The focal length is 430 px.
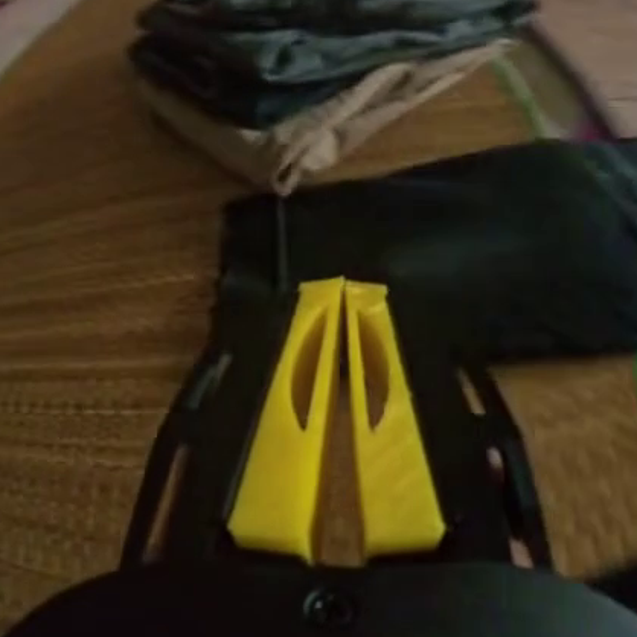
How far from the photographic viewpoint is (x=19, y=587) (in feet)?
0.890

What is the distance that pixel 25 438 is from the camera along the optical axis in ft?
1.112

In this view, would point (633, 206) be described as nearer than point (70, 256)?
Yes

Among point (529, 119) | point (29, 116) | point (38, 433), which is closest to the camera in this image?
point (38, 433)

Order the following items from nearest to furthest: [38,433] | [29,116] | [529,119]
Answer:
1. [38,433]
2. [529,119]
3. [29,116]

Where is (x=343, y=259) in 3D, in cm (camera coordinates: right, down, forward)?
(2.1, -4.8, 35.3)

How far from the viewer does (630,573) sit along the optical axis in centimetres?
21.5

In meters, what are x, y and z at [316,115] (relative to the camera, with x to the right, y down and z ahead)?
(-0.004, -0.199, 0.395)

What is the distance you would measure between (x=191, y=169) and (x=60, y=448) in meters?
0.325

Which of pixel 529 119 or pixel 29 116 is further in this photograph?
pixel 29 116

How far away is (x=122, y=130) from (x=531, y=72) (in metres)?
0.595

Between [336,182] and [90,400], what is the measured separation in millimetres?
300

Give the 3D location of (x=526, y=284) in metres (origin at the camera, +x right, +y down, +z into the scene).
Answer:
(0.166, -0.026, 0.320)

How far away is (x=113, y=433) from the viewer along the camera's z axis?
33.0cm

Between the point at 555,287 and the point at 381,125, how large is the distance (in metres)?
0.259

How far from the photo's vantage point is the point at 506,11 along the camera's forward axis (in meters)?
0.455

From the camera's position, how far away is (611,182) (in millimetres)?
359

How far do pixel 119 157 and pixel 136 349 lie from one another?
0.981ft

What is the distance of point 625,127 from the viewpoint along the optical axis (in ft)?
1.361

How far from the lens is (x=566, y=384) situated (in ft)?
0.945

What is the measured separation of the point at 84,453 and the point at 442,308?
0.315 metres

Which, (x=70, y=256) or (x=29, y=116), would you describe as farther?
(x=29, y=116)

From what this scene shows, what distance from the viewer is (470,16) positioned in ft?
1.443
